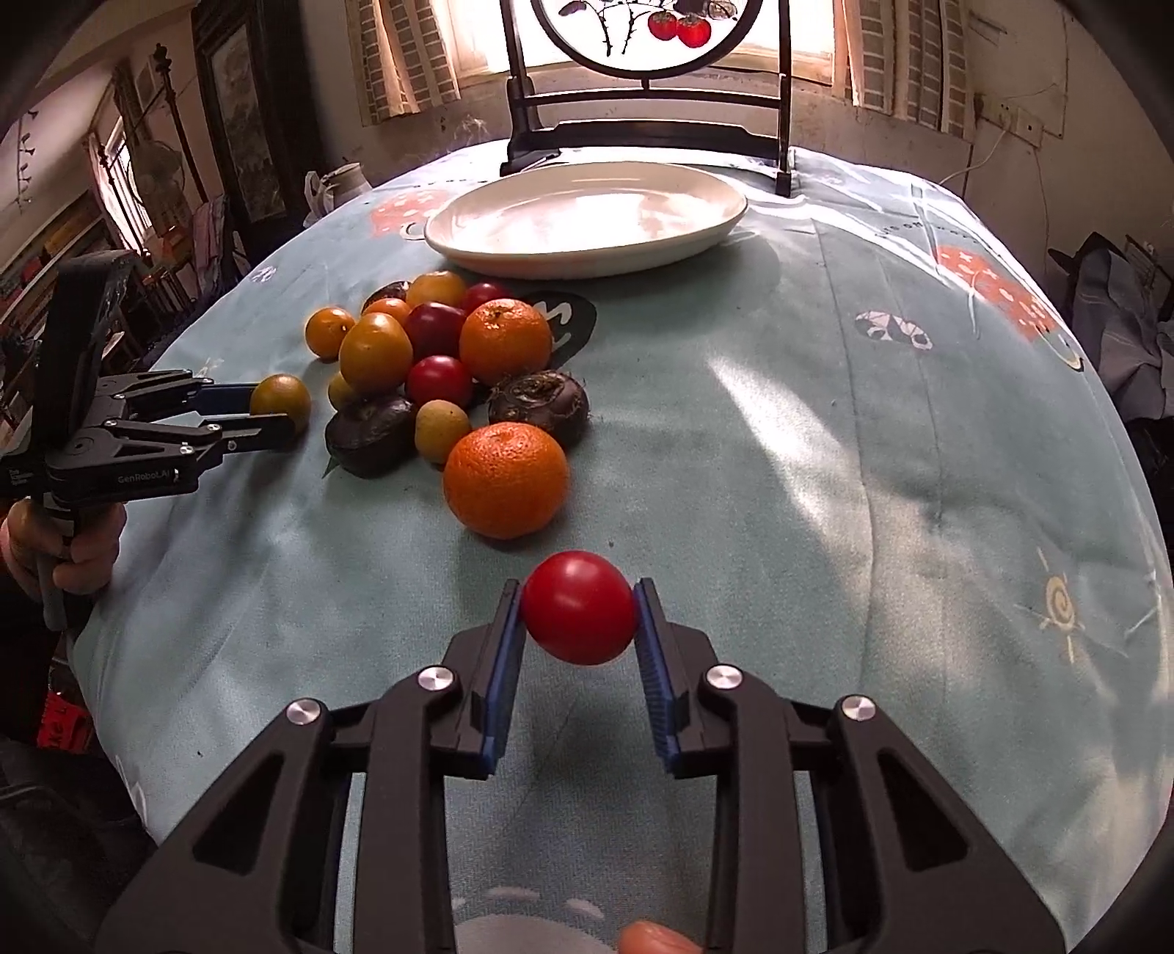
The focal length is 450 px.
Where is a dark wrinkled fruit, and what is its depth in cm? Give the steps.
Pixel: (548, 398)
Opposite edges: (496, 387), (588, 418)
Span in the image = √((588 - 496)² + (418 - 387)²) = 97 px
Real span ≈ 4.2 cm
Distance = focal length · real span / span in the image = 450 · 4.2 / 97 = 19.5 cm
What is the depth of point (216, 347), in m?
0.319
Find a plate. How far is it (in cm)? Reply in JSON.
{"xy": [585, 220], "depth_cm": 33.4}
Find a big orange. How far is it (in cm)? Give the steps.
Pixel: (507, 475)
Opposite edges: (446, 500), (566, 460)
Span in the image = √((566 - 446)² + (500 - 460)²) = 126 px
Real span ≈ 4.4 cm
Distance = focal length · real span / span in the image = 450 · 4.4 / 126 = 15.7 cm
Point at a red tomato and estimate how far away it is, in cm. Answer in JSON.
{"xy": [577, 601], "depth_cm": 9.9}
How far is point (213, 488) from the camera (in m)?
0.202
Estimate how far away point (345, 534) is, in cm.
17.2
